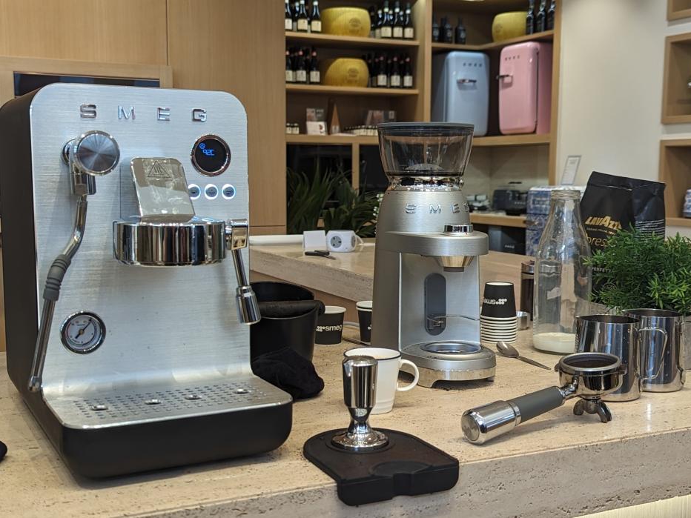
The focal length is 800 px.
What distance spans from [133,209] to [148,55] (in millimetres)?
2693

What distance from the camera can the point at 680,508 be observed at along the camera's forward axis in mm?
1026

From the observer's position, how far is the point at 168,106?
2.89ft

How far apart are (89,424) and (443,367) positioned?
545mm

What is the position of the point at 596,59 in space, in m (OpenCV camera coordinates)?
(1.48, -1.17, 4.78)

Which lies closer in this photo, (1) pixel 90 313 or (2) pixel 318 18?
(1) pixel 90 313

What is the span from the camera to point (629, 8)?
14.8ft

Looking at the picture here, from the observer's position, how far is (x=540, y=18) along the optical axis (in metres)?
5.18

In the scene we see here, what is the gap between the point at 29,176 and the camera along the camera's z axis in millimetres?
834

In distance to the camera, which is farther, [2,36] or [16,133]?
[2,36]

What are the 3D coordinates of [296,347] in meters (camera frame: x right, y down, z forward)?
(-0.07, 0.12, 1.11)

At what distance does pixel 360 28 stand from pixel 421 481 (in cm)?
443

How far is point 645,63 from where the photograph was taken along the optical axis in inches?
175

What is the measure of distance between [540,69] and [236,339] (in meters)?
4.63

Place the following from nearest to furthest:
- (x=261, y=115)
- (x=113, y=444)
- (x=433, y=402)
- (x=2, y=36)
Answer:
(x=113, y=444)
(x=433, y=402)
(x=2, y=36)
(x=261, y=115)

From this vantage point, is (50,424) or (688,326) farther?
(688,326)

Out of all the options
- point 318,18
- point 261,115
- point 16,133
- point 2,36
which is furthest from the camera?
point 318,18

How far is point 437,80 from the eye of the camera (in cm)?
543

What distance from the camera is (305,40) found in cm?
488

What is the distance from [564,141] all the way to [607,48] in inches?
23.7

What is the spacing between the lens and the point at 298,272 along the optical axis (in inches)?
105

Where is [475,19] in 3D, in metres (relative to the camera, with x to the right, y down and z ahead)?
(0.93, -1.72, 5.80)

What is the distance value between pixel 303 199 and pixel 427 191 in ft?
9.52
